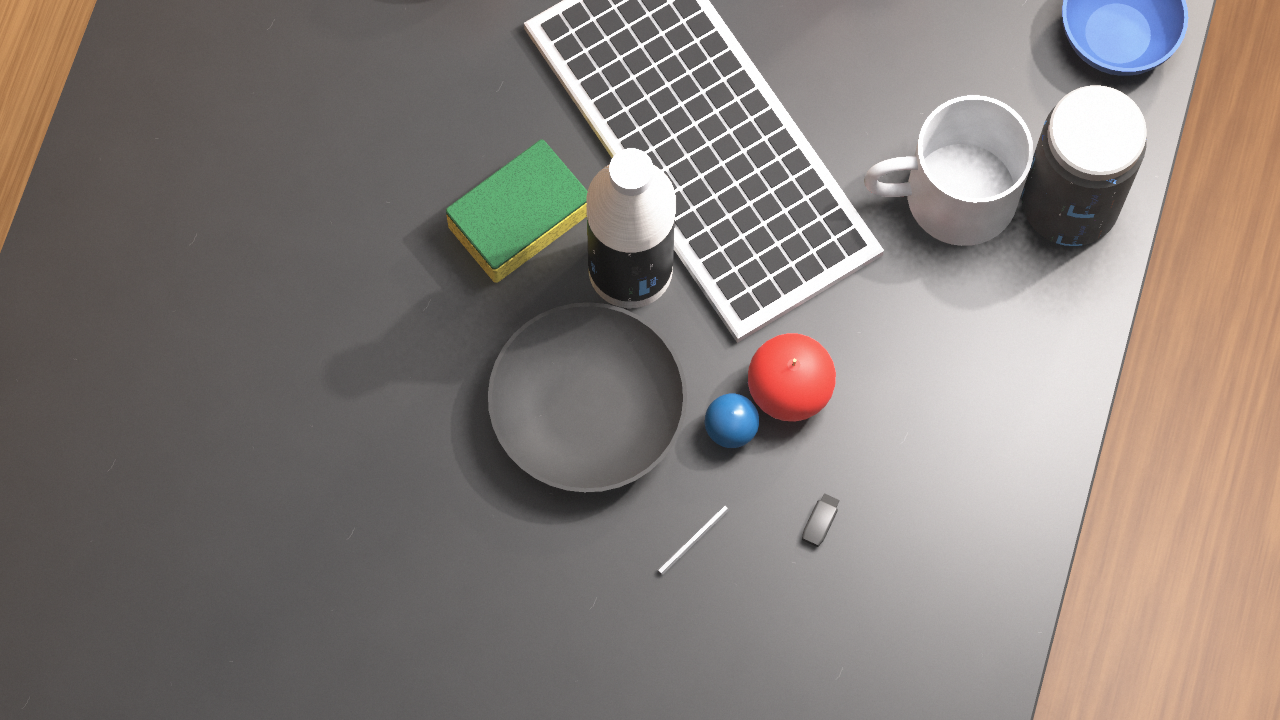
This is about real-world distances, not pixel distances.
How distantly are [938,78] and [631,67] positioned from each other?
0.235 metres

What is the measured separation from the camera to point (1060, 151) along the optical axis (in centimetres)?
215.4

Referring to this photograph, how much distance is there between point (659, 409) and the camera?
2.231 meters

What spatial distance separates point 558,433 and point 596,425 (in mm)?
28

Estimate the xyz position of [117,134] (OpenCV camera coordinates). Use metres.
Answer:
(-0.396, -0.171, 2.309)

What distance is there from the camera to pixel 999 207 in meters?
2.220

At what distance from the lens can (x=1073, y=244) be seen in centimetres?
227.5

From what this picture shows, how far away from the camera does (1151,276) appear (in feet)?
10.355

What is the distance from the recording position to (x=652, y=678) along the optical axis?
2179 millimetres

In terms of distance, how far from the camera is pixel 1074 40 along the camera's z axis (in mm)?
2294

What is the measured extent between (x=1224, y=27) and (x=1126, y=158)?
1.148m

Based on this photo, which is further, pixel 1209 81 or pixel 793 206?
pixel 1209 81

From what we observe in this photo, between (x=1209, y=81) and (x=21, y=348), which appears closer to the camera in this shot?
(x=21, y=348)

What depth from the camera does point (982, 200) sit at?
86.59 inches

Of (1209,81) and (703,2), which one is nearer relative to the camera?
(703,2)

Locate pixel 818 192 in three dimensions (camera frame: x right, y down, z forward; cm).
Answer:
(13.4, -12.5, 227.9)

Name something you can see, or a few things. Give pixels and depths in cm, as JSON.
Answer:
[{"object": "jar", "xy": [1084, 165], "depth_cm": 215.1}, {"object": "ball", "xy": [731, 420], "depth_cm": 219.9}]

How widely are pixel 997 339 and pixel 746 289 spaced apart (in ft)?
0.624
